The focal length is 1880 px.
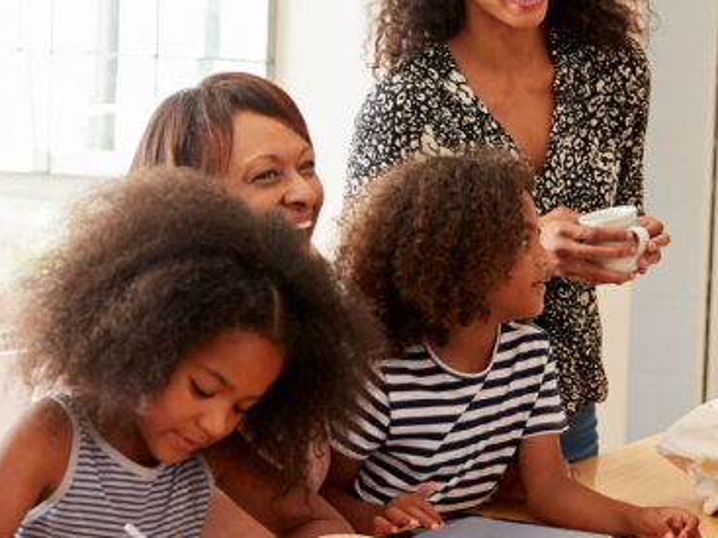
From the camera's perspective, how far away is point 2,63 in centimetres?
548

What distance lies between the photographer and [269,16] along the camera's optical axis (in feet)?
16.5

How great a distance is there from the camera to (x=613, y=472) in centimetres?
249

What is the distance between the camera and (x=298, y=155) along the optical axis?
2.31 metres

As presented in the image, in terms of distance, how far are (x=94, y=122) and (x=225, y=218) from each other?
3627 mm

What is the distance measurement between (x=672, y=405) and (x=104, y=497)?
443 centimetres

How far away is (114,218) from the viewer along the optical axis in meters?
1.82

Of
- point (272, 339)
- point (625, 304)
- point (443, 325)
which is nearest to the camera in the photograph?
point (272, 339)

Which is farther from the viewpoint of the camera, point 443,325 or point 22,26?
point 22,26

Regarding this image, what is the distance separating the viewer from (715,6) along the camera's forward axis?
19.4ft

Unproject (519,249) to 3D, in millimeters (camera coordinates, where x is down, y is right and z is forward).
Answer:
(-23, 184, 2154)

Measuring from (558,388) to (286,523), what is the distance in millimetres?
564

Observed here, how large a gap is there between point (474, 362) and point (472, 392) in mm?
40

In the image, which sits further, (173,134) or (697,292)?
(697,292)

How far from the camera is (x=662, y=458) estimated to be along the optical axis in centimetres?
260

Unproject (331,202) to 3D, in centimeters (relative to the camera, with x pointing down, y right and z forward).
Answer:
(-18, -7, 507)

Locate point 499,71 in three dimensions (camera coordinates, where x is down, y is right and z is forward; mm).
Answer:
(-269, 192, 2556)

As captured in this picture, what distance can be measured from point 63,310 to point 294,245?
228mm

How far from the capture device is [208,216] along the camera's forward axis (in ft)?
5.92

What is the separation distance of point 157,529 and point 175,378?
0.23 meters

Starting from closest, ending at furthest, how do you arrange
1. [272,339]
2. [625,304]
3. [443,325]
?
[272,339] → [443,325] → [625,304]

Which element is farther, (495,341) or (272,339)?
(495,341)

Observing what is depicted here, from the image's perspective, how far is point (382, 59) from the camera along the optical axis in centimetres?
266
